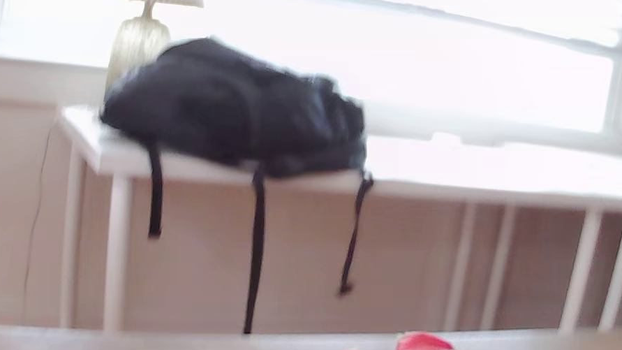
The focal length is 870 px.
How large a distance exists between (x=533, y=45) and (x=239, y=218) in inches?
40.33

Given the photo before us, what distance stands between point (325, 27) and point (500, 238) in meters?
0.82

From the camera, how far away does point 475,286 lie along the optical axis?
8.505 ft

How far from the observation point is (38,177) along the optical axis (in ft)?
6.87

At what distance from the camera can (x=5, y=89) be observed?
6.644ft

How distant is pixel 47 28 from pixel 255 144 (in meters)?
0.86

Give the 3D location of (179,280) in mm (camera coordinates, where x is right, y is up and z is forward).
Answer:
(-348, -278, 2251)

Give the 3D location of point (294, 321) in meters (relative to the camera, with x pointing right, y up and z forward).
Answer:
(-0.048, -0.417, 2.429)

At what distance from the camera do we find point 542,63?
2534 millimetres

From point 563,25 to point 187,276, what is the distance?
53.19 inches

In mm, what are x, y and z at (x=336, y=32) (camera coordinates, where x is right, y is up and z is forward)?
(69, 384, 2302)

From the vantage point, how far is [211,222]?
2244mm

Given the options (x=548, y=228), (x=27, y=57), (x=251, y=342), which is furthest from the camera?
(x=548, y=228)

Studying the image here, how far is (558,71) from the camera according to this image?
8.386 feet

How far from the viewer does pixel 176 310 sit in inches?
89.21

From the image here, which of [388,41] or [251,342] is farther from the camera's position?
[388,41]

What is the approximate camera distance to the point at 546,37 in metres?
2.51

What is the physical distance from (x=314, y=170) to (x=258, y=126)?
0.453 ft

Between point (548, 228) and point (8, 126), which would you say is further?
point (548, 228)

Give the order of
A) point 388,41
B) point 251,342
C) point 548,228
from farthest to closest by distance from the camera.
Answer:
point 548,228 > point 388,41 > point 251,342

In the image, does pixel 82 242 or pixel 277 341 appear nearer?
pixel 277 341

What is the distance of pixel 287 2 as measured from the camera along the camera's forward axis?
2242 mm

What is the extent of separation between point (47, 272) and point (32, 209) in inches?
6.93
